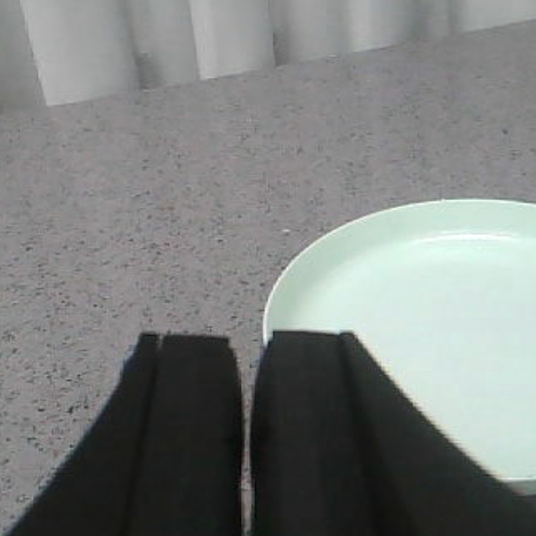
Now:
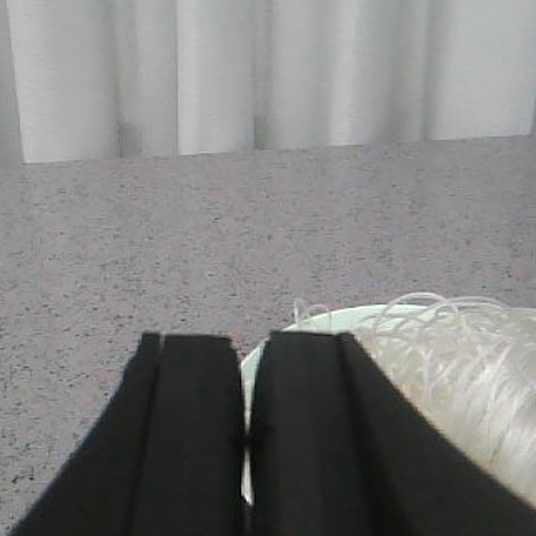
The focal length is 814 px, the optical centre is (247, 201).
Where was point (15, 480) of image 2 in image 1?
[71, 410]
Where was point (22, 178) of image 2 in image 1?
[46, 122]
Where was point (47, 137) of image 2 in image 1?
[67, 79]
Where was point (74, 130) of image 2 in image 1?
[91, 67]
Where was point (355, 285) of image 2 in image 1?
[391, 187]
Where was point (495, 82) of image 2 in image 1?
out of view
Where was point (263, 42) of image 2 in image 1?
out of view
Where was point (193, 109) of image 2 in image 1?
[209, 30]
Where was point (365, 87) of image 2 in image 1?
out of view
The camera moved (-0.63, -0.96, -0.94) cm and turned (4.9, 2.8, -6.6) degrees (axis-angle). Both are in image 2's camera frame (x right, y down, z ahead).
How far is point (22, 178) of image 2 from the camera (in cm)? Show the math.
In image 1: (46, 122)
Lens distortion: small
With the camera's turn undone = (46, 122) rotated by (-4.9, -2.8, 6.6) degrees = (11, 166)
Disparity in y = 166 - 178 = -12 px
Pixels from centre = 166 - 201 = -35 px
Depth = (focal length * move down - pixels from centre * move ahead) / disparity = (814 * (-0.96) - (-35) * (-0.94)) / (-12) = (-781.44 - 32.9) / (-12) = -814.34 / (-12) = 67.9 cm
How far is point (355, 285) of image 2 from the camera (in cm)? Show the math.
In image 1: (391, 187)
Lens distortion: small
With the camera's turn undone = (391, 187) rotated by (-4.9, -2.8, 6.6) degrees = (347, 271)
Disparity in y = 271 - 285 = -14 px
Pixels from centre = 271 - 201 = 70 px
Depth = (focal length * move down - pixels from centre * move ahead) / disparity = (814 * (-0.96) - 70 * (-0.94)) / (-14) = (-781.44 - (-65.8)) / (-14) = -715.64 / (-14) = 51.1 cm
